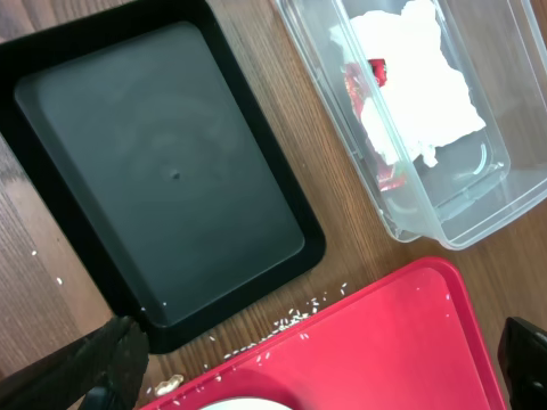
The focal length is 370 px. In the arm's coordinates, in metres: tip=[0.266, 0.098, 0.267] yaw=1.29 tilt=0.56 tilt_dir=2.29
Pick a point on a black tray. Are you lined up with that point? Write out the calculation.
Black tray: pixel (115, 96)
Spot straight below the gripper: (229, 241)
Offset right in the image ≈ -0.102 m
Offset up in the image ≈ 0.131 m
Image right, in the arm's axes = (cos(yaw), sin(yaw)) = (cos(1.29), sin(1.29)) = (0.277, 0.961)
Image up, in the arm's axes = (-sin(yaw), cos(yaw)) = (-0.961, 0.277)
Move = offset right · image right + offset up · image up = -0.102 · (0.277, 0.961) + 0.131 · (-0.961, 0.277) = (-0.154, -0.062) m
New position = tip + move = (0.266, 0.098) + (-0.154, -0.062) = (0.112, 0.036) m
Length of the move = √((-0.154)² + (-0.062)²) = 0.166 m
Lined up (within 0.02 m)? 0.166 ≥ 0.02, so no
